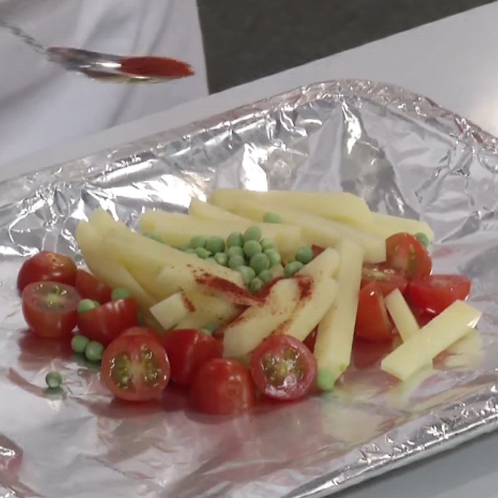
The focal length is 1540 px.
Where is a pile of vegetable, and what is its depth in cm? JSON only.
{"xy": [244, 298], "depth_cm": 65.4}
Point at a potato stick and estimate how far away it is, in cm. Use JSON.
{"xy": [301, 202], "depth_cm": 72.4}
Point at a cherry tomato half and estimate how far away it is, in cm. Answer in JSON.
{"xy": [136, 365], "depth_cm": 62.7}
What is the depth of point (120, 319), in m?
0.66
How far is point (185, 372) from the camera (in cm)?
63.4
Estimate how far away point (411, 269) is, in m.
0.69
